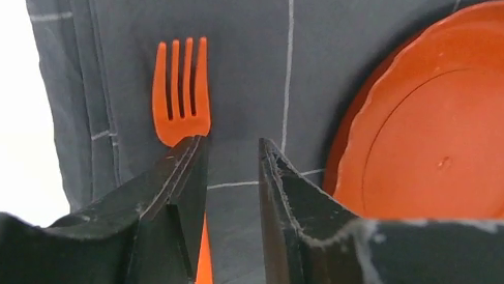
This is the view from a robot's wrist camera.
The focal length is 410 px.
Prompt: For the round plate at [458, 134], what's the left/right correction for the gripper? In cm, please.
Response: Right 12.0 cm.

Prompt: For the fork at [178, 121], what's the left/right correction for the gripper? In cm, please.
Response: Left 2.2 cm.

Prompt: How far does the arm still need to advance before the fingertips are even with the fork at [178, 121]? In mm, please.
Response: 14 mm.

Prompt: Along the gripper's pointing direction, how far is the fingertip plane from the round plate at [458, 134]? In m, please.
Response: 0.042 m.

